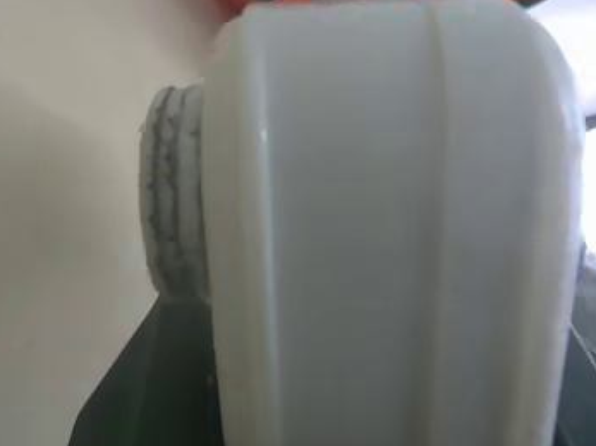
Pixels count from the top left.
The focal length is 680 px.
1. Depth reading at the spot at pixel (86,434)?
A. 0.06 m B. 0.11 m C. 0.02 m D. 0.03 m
A
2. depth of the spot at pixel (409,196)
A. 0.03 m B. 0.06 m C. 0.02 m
B
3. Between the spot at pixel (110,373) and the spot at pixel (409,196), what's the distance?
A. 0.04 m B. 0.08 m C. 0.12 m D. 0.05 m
A
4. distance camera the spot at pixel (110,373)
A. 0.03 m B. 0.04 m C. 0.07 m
C
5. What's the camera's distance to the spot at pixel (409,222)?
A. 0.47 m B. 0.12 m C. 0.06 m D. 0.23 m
C
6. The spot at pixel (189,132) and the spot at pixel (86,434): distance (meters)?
0.03 m
